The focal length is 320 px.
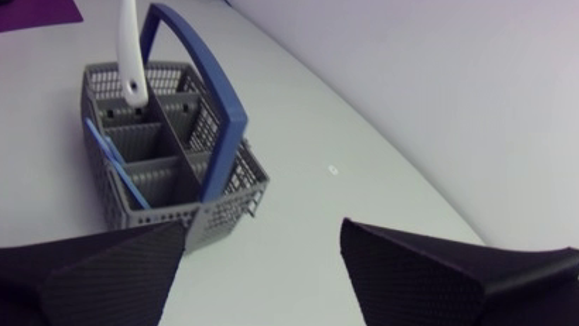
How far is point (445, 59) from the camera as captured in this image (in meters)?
0.66

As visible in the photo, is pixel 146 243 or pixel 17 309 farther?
pixel 146 243

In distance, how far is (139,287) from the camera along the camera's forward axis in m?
0.07

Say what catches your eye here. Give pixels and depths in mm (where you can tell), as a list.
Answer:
- basket [164,161]: 292 mm
- utensil [130,14]

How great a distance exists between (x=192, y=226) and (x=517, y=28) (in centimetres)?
72.5

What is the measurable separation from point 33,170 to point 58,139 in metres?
0.07

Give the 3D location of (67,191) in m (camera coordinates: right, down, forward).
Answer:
(-0.269, 0.039, 0.323)

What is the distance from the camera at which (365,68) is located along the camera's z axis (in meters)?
0.79

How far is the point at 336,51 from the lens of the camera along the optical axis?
82.8 centimetres

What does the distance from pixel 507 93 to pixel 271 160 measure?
540mm

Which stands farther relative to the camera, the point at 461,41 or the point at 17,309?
the point at 461,41

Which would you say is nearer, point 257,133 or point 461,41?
point 257,133

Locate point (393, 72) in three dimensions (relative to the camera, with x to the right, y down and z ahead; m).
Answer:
(0.261, -0.221, 0.749)

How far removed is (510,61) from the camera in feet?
1.84

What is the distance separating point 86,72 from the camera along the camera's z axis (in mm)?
309

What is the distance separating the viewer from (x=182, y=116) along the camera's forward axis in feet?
1.28

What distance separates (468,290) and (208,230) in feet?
1.01

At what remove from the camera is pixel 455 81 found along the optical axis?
0.66 meters
